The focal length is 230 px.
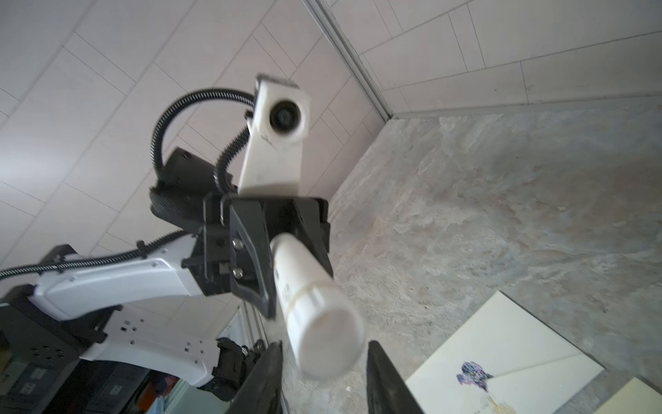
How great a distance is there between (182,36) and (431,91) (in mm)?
626

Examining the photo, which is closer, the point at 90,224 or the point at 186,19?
the point at 186,19

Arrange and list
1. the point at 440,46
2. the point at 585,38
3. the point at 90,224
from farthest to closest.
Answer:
the point at 90,224, the point at 440,46, the point at 585,38

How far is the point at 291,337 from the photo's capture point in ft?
0.260

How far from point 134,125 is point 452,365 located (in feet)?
2.597

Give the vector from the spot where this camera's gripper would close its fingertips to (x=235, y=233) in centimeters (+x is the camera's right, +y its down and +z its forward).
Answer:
(-5.6, -4.4, 6.4)

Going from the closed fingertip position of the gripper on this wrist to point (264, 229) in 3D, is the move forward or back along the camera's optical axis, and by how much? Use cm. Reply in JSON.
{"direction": "forward", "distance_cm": 4.8}

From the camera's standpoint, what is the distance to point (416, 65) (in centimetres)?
57.4

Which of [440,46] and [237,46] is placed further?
[237,46]

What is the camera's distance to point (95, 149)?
21.71 inches

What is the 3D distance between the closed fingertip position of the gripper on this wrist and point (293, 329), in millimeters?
25

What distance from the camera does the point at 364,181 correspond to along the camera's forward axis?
67.6 centimetres

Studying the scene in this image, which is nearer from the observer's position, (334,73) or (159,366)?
(159,366)

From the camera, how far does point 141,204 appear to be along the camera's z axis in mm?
623

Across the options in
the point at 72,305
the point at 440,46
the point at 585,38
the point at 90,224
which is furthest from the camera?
the point at 90,224

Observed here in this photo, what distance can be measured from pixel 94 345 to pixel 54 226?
0.433 metres

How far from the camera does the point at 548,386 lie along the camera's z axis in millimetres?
250

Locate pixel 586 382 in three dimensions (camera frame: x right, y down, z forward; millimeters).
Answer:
(272, 150, 234)

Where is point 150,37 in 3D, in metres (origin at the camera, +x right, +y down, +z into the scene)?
(-0.384, -0.399, 0.530)

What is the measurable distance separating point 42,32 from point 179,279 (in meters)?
0.605

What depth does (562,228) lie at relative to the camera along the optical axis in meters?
0.311

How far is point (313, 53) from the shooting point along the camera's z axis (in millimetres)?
667

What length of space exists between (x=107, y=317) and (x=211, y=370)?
7.59 inches

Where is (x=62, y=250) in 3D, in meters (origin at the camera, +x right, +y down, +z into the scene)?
(-0.321, 0.030, 0.289)

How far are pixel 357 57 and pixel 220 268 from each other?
731 mm

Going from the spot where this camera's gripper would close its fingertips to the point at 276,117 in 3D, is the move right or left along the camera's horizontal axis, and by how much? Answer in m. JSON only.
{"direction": "left", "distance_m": 0.027}

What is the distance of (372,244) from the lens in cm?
53.0
